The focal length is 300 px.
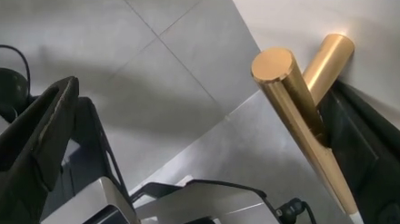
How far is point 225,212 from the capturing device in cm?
71.8

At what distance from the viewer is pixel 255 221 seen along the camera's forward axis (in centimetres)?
68.7

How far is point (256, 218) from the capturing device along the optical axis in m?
0.692

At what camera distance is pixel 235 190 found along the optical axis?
0.752 metres

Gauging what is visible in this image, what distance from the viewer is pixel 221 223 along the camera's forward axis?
2.309 ft

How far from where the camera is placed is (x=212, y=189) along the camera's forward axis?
2.535 ft

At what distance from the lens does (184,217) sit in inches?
28.75

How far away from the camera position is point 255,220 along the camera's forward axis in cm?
68.9
